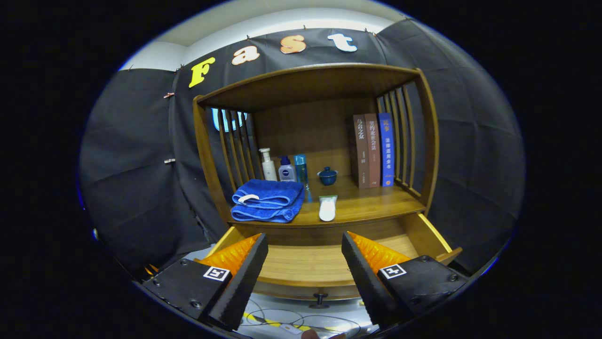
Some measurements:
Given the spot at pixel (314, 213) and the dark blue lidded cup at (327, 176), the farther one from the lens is the dark blue lidded cup at (327, 176).
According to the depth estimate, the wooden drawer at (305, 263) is 32.4 cm from the camera.
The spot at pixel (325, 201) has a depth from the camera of 38.3 cm.
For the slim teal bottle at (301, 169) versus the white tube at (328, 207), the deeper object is the slim teal bottle.
